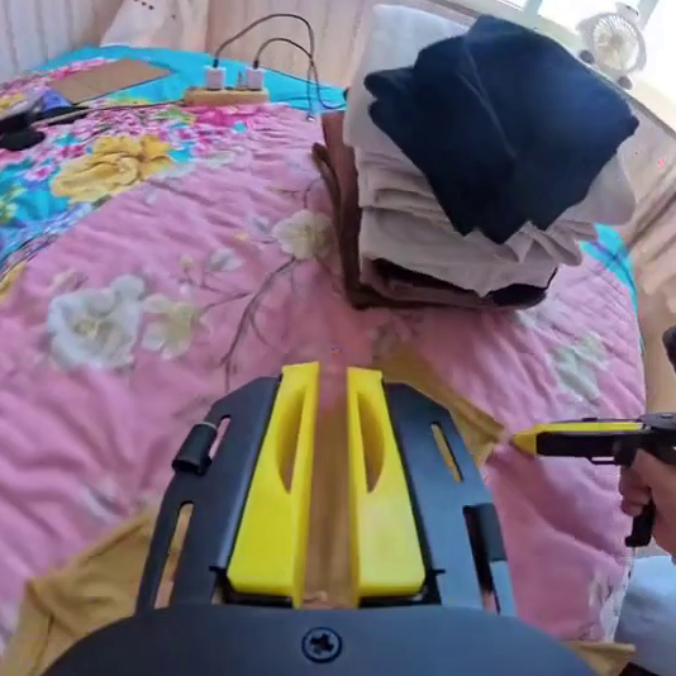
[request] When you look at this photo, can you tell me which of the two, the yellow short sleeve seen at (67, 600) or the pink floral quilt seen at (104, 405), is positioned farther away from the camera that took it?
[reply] the pink floral quilt
